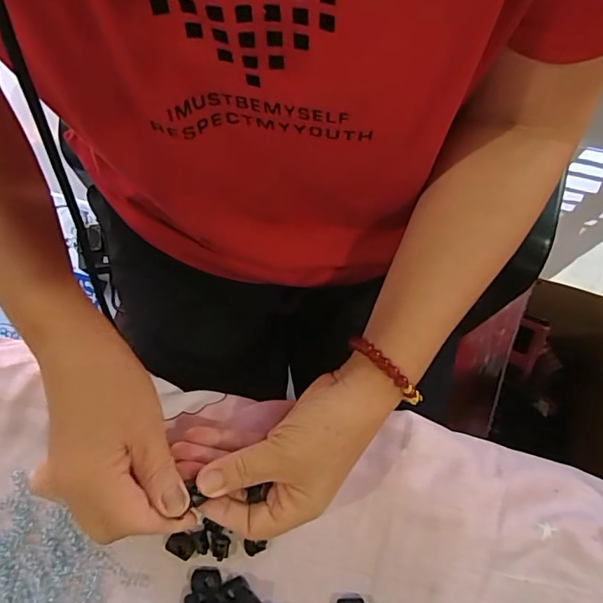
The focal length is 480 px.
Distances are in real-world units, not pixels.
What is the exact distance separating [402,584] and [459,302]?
20.1 centimetres

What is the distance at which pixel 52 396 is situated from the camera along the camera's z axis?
0.269 m

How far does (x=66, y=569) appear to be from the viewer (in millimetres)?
330

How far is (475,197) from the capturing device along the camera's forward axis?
30.3 centimetres

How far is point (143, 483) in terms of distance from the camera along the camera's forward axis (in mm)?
272

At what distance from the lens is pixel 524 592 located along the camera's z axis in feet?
1.099

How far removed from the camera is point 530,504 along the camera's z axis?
35.2 centimetres

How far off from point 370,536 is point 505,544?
97 mm

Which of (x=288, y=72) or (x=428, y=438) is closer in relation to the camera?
(x=288, y=72)

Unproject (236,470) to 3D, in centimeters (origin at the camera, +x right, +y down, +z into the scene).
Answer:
(-4.1, 10.7, 29.4)

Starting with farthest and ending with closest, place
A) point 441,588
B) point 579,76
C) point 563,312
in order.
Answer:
point 563,312
point 441,588
point 579,76

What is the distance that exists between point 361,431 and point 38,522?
24.6cm

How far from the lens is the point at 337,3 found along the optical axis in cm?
20.0

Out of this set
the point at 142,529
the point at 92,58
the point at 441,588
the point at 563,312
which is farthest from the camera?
the point at 563,312

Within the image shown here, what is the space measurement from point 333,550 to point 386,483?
6.0 cm

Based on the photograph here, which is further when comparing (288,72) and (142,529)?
(142,529)

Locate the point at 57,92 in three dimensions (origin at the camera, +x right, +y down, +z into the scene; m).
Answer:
(-0.125, -0.106, 0.250)

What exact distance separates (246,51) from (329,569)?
1.064 ft

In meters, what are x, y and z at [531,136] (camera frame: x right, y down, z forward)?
(0.138, -0.098, 0.294)

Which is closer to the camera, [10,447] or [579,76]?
[579,76]

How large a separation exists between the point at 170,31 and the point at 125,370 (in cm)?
17.3

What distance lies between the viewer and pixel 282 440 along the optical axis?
29.2 centimetres

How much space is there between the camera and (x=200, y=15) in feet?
0.697
